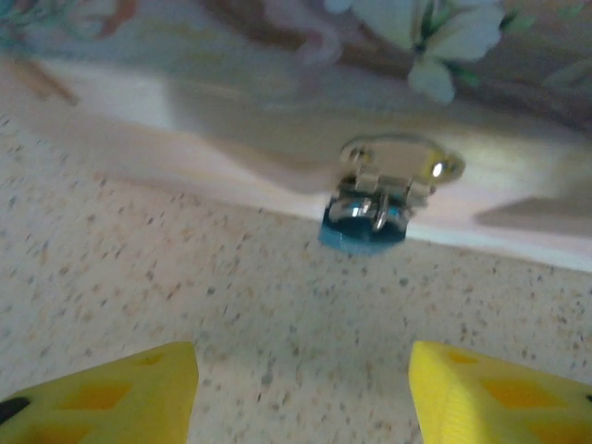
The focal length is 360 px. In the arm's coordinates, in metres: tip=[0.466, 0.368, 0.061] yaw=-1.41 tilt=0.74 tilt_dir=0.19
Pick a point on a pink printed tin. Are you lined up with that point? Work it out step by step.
Pink printed tin: at (231, 55)
Where the gripper would land, going straight down: (306, 350)
Gap right in the image ≈ -0.010 m
Gap up in the image ≈ 0.054 m
Image right, in the arm's axes = (cos(yaw), sin(yaw)) = (cos(-1.41), sin(-1.41)) = (0.160, -0.987)
Image up, in the arm's axes = (-sin(yaw), cos(yaw)) = (0.987, 0.160)
Move = gap right × image right + gap up × image up = -0.010 × (0.160, -0.987) + 0.054 × (0.987, 0.160) = (0.052, 0.019) m
New position = tip + move = (0.466, 0.368) + (0.052, 0.019) = (0.518, 0.387) m
Length of the move = √(0.052² + 0.019²) = 0.055 m
Lined up (within 0.02 m)? 0.055 ≥ 0.02, so no
